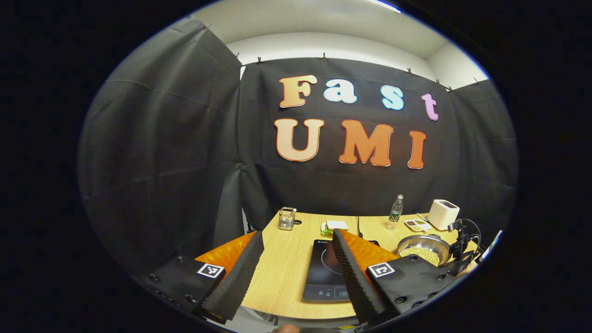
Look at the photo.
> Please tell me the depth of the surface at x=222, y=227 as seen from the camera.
around 30.4 inches
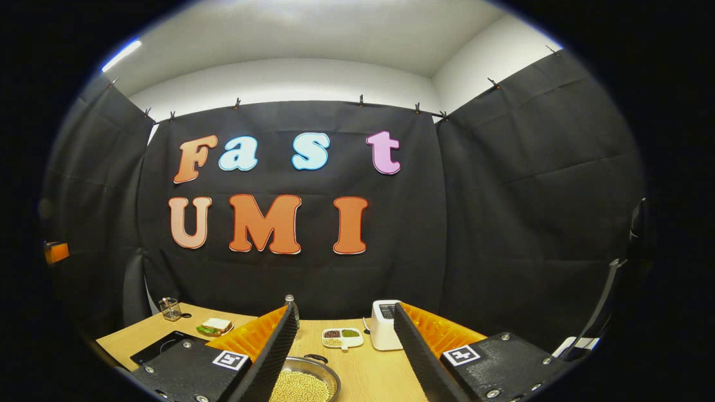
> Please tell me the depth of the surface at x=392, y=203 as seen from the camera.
around 41.7 inches
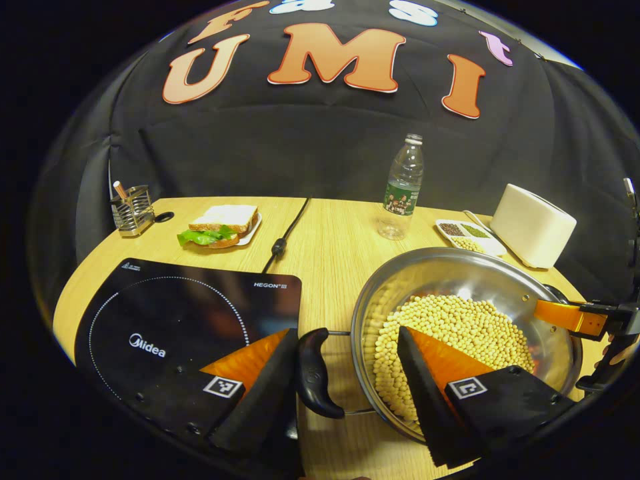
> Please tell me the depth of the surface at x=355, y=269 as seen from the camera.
around 11.7 inches
